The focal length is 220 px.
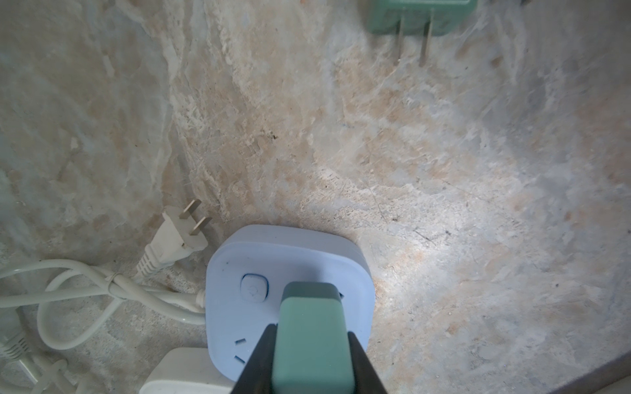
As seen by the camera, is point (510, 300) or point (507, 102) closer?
point (507, 102)

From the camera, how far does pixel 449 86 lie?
11.7 cm

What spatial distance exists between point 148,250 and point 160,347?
0.10m

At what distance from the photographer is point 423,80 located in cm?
11.7

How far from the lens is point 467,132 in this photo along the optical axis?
122 mm

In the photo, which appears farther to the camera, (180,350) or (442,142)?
(180,350)

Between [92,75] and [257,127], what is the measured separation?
103mm

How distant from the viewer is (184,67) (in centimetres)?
12.6

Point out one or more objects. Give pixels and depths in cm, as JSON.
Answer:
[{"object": "teal plug", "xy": [312, 341], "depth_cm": 7.6}, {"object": "blue socket cube", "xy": [238, 266], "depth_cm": 12.1}, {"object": "white corded plug", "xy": [177, 238], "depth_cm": 12.8}]

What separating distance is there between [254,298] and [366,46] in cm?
14.1

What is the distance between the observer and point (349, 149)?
13.0 centimetres

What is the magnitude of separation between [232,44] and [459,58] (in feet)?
0.39

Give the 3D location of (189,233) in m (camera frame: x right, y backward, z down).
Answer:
(-0.069, -0.133, 0.014)

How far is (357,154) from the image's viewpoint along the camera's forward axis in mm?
130

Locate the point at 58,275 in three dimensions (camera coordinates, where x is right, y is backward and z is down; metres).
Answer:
(-0.194, -0.173, 0.048)

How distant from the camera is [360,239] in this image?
143mm

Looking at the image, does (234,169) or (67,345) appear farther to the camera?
(67,345)

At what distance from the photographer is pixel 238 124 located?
13.2cm
